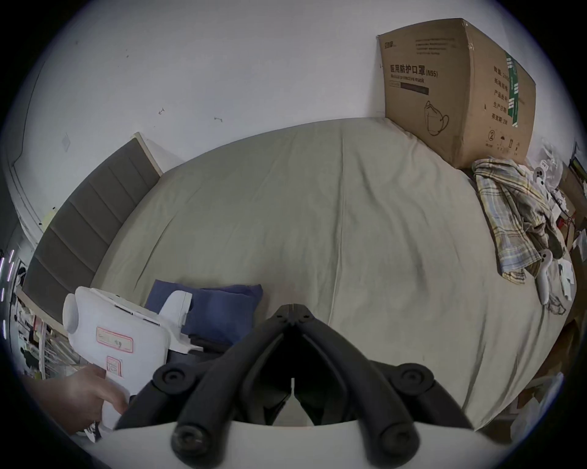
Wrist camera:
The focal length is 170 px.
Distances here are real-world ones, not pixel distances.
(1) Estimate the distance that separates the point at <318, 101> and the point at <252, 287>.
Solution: Straight line: 0.911 metres.
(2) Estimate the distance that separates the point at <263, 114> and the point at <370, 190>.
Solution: Straight line: 0.759 metres.
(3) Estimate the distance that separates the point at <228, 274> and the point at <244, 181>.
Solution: Straight line: 0.306 metres.
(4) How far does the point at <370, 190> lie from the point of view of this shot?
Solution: Estimated at 0.346 metres.
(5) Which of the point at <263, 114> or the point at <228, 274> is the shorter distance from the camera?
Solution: The point at <228, 274> is closer.
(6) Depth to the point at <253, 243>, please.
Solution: 0.320 metres or so.
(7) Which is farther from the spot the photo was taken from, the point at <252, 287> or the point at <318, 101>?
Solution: The point at <318, 101>, by depth.
